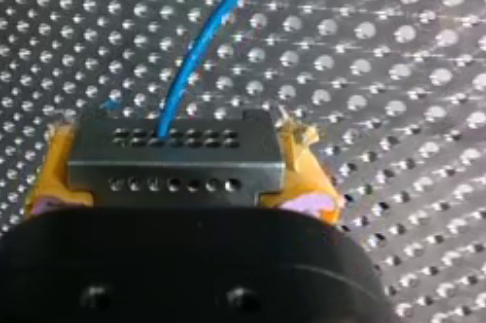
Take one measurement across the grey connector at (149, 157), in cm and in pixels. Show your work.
True size ≈ 4.2 cm
Endpoints: (69, 157), (280, 157)
Apparent size = 280 - 69 = 211 px
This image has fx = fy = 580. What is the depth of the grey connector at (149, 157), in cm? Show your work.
Distance from the camera = focal length × true size / apparent size = 580 × 4.2 / 211 = 11.5 cm
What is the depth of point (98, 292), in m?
0.075
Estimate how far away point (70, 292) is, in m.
0.074
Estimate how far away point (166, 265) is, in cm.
7.8
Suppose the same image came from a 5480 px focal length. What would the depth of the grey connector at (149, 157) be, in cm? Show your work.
Distance from the camera = focal length × true size / apparent size = 5480 × 4.2 / 211 = 109.1 cm
